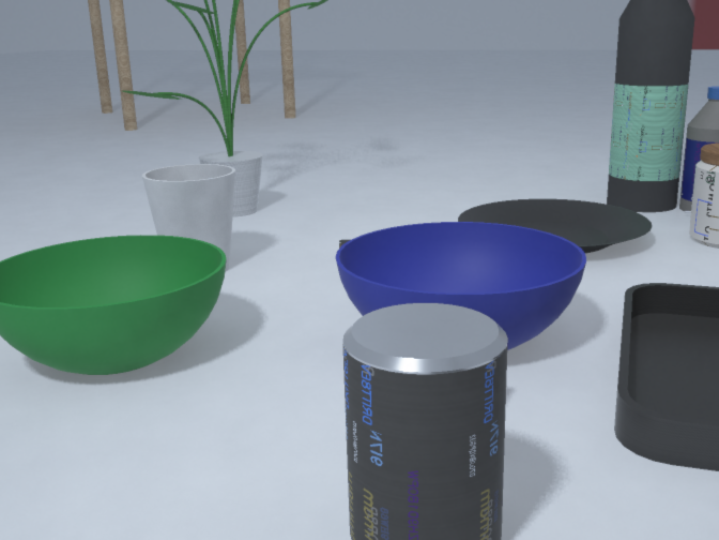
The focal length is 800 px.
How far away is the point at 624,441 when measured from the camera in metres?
0.462

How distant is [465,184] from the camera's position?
1.173 metres

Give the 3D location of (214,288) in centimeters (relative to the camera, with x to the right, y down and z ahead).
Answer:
(-10.4, 1.4, 58.0)

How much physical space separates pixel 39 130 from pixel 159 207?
1.246 m

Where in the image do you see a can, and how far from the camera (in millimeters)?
[425, 423], 331 millimeters

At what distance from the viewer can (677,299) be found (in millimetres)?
647

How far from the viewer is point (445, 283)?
2.256 feet

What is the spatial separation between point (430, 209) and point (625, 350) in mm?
532

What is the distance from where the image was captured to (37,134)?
178.5 centimetres

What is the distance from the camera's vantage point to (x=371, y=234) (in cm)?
66.8

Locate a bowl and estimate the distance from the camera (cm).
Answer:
(465, 271), 69.1 cm

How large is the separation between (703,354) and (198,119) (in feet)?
5.264

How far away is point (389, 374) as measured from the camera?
32.8 cm

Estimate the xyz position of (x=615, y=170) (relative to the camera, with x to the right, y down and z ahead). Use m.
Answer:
(0.326, -0.126, 1.001)

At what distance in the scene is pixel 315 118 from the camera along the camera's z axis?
6.399ft

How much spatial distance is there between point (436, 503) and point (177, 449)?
0.646 feet
